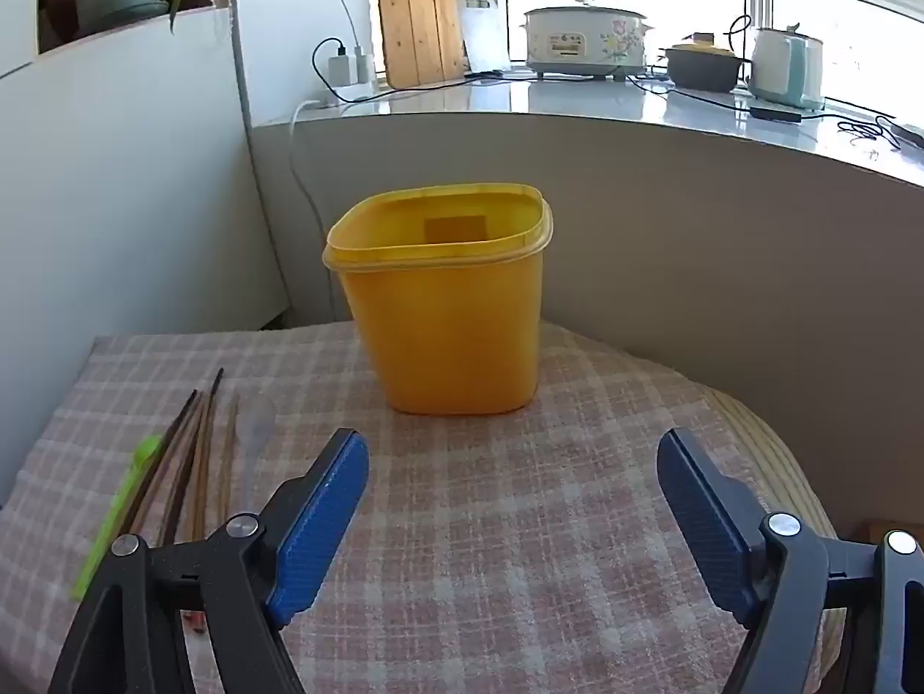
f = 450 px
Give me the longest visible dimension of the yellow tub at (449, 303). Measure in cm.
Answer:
That's around 17.2 centimetres.
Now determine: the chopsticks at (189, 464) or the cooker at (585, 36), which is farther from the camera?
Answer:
Farther: the cooker
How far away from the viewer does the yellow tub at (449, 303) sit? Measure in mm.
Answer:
About 260 millimetres.
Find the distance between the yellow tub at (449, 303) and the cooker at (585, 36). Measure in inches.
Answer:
~27.4 inches
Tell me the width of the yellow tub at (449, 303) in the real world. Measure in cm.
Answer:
About 12.1 centimetres across.
